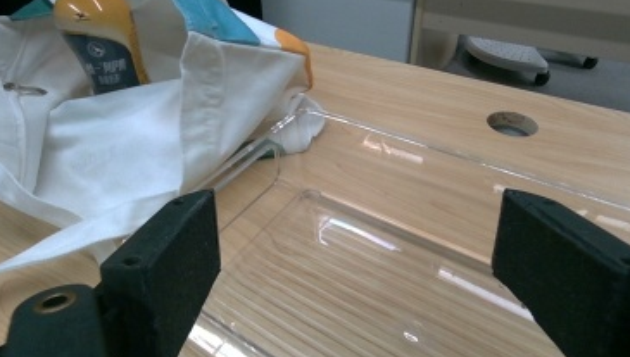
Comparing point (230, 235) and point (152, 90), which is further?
point (152, 90)

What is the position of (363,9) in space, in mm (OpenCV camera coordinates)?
(191, -665, 1481)

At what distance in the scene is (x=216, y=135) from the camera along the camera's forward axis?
281 mm

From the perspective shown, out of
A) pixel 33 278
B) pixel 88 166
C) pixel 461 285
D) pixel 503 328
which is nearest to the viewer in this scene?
pixel 503 328

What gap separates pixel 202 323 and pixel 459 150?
26.6cm

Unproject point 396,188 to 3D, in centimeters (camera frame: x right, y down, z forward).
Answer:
(6.8, 0.9, 31.4)

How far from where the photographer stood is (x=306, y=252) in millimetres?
266

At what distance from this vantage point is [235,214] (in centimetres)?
29.8

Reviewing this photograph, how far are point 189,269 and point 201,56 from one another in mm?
213

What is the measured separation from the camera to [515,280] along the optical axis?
0.304ft

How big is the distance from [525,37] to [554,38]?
86mm

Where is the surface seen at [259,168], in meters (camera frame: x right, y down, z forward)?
(-0.050, -0.009, 0.343)

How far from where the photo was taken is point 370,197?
307 mm

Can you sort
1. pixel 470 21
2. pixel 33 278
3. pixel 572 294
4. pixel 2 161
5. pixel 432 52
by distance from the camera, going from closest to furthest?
pixel 572 294, pixel 33 278, pixel 2 161, pixel 470 21, pixel 432 52

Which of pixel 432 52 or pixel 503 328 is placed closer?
pixel 503 328

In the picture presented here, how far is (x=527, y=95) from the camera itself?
427mm

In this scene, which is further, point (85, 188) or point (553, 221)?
point (85, 188)

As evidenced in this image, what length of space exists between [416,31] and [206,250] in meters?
1.51

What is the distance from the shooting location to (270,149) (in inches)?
13.73

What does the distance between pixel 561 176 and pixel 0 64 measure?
520mm

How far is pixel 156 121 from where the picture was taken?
0.32 metres

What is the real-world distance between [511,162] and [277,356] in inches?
10.31

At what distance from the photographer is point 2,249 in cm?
28.3
